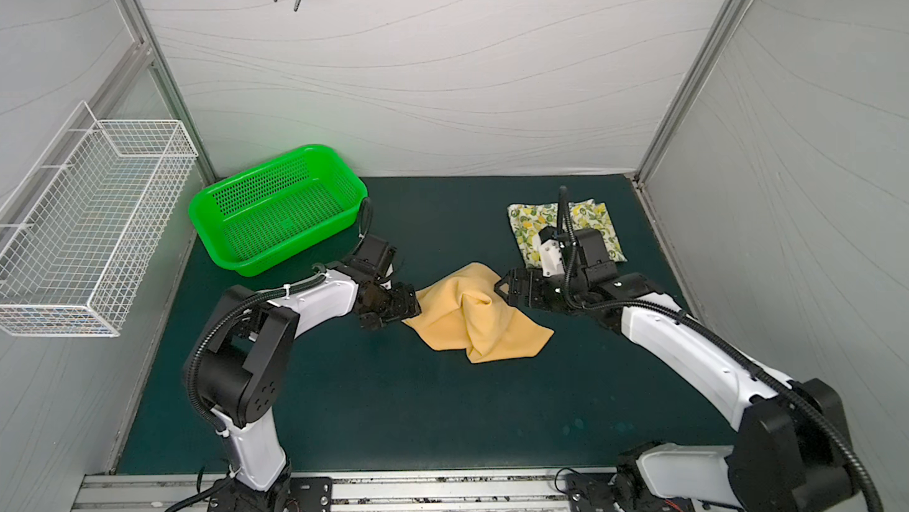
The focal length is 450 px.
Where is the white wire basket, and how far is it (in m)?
(100, 198), 0.765 m
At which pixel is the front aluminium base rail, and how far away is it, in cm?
(408, 507), 75.5 cm
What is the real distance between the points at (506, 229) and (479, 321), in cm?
35.1
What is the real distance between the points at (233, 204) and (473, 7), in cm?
72.8
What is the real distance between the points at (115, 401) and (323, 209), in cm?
58.5
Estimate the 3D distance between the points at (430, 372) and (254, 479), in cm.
38.5
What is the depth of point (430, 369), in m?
0.898
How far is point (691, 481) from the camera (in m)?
0.566
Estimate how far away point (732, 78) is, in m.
0.942
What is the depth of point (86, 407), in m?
0.781
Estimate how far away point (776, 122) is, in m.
0.830
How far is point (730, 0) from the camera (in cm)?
90.4
